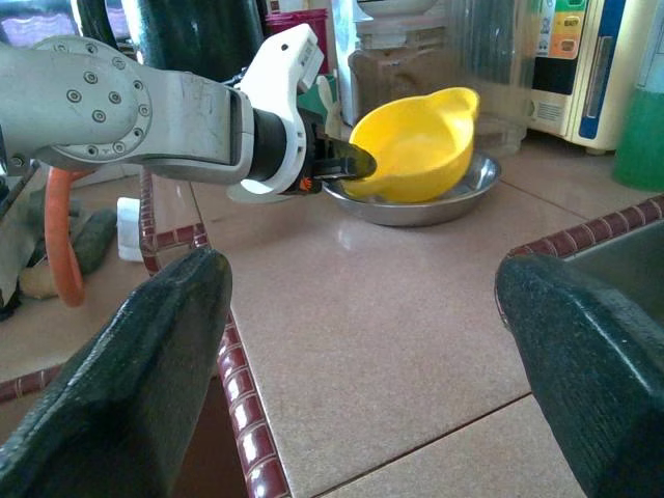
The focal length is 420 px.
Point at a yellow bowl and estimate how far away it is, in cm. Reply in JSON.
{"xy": [418, 137], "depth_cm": 38.4}
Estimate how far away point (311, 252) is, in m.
0.336
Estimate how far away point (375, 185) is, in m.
0.338
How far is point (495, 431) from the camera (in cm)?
18.6
